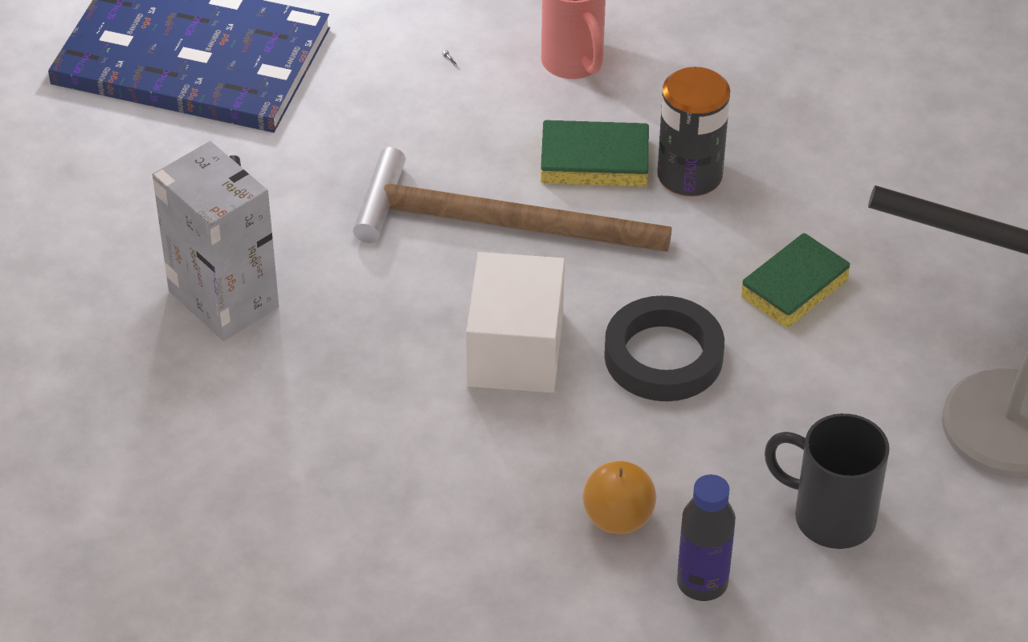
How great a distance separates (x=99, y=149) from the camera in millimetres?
2612

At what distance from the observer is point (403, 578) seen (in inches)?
88.59

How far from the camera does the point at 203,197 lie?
2340 mm

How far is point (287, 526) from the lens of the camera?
2288 mm

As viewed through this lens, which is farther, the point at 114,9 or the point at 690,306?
the point at 114,9

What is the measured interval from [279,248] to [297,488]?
30.3cm

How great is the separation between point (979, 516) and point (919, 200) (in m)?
0.300

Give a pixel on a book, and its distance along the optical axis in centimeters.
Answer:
[194, 56], 267.8 centimeters

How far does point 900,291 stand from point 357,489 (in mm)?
571

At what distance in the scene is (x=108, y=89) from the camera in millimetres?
2656

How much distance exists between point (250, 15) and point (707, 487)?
85.6cm

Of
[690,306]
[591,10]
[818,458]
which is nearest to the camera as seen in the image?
[818,458]

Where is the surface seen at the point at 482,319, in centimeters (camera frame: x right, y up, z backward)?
(-2.9, 0.1, -235.2)

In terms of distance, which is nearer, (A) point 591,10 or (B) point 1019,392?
(B) point 1019,392

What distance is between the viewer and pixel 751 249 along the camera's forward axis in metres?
2.520

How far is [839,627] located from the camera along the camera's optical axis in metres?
2.217

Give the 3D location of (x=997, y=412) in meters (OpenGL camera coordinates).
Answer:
(0.445, -0.084, -2.357)

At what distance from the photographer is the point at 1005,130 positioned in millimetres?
2637
